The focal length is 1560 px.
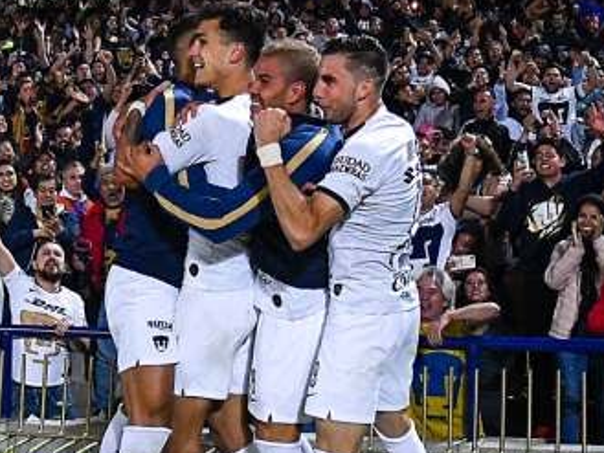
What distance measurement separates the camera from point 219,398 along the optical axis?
6.41 meters

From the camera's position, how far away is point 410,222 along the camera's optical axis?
6471 mm

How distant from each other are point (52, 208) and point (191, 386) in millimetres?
5475

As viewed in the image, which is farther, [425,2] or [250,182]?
[425,2]

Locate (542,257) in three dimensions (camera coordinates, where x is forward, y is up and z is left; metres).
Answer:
(9.97, -0.19, -1.48)

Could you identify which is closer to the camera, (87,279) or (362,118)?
(362,118)

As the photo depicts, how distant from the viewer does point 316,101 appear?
6600 mm

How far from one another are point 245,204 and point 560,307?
13.0 feet

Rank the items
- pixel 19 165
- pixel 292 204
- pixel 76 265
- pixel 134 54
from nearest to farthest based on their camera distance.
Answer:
pixel 292 204
pixel 76 265
pixel 19 165
pixel 134 54

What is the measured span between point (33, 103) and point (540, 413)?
7828 millimetres

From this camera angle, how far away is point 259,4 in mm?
21244

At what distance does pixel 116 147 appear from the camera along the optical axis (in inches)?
257

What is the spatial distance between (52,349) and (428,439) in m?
2.43

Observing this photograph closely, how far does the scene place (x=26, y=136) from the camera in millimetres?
15387

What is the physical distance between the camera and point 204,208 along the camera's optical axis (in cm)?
619

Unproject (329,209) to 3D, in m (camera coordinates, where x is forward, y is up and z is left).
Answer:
(6.04, 0.06, -0.10)

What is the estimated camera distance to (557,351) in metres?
8.34

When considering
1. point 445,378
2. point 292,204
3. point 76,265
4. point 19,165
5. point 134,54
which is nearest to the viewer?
point 292,204

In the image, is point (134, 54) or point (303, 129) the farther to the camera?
point (134, 54)

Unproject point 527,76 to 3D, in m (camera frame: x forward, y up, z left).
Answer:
(14.73, 1.40, -2.08)

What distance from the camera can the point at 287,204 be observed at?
602 cm

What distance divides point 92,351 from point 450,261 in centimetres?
240

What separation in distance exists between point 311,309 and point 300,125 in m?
0.74
